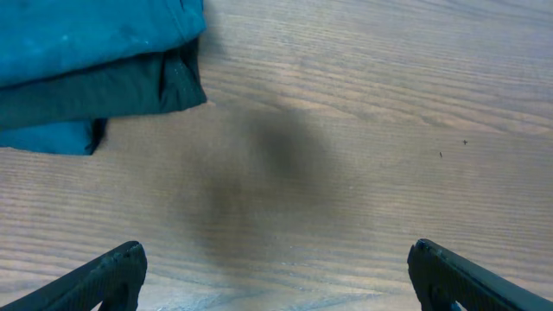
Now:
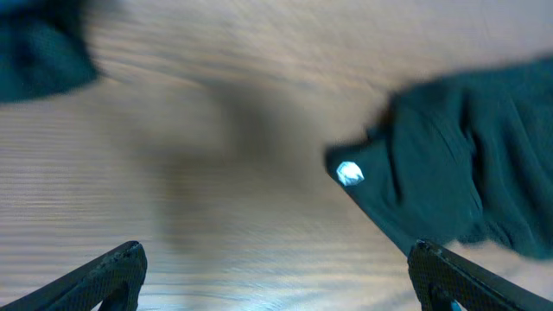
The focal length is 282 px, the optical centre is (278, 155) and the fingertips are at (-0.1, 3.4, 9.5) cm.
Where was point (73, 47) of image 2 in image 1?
[191, 76]
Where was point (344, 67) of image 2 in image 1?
[400, 103]
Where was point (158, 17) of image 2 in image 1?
[249, 57]
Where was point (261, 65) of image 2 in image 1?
[329, 97]
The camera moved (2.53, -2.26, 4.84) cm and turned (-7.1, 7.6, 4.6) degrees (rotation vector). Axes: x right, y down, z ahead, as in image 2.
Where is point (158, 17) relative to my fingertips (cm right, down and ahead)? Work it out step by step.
Match in image 1: (249, 57)
Lens distortion: small
With the camera's turn undone = (249, 57) rotated by (7.1, -7.6, -4.6) degrees = (198, 17)
Shift in x = 198 − 158 = 40 px
Pixels from centre = 198 − 278 = -80 px
Depth = (focal length × move right − pixels from centre × move ahead) ÷ shift = (282 × 2.53 − (-80) × 4.84) ÷ 40 = (713.46 − (-387.2)) ÷ 40 = 1100.66 ÷ 40 = 27.5 cm
Right of the camera ≈ -11.9 cm
Down from the camera ≈ -13.6 cm
From the fingertips = (right, down, depth) − fingertips = (-11.9, -13.6, 27.5) − (-0.1, 3.4, 9.5) = (-11.8, -17.0, 18.0) cm
Between the fingers? no
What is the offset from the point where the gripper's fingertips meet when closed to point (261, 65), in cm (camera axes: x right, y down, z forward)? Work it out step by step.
Match in image 1: (329, 97)
Lens distortion: small
With the camera's turn undone = (329, 97) rotated by (7.1, -7.6, -4.6) degrees = (286, 58)
Shift in x = 286 − 261 = 25 px
Pixels from centre = 286 − 278 = 8 px
Depth = (focal length × move right − pixels from centre × move ahead) ÷ shift = (282 × 2.53 − 8 × 4.84) ÷ 25 = (713.46 − 38.72) ÷ 25 = 674.74 ÷ 25 = 27.0 cm
Right of the camera = (x − centre x) × depth ÷ focal length = (261 − 278) × 27.0 ÷ 282 = -1.6 cm
Down from the camera = (y − centre y) × depth ÷ focal length = (65 − 155) × 27.0 ÷ 282 = -8.6 cm
From the fingertips = (right, down, depth) − fingertips = (-1.6, -8.6, 27.0) − (-0.1, 3.4, 9.5) = (-1.5, -12.0, 17.5) cm
Between the fingers? no
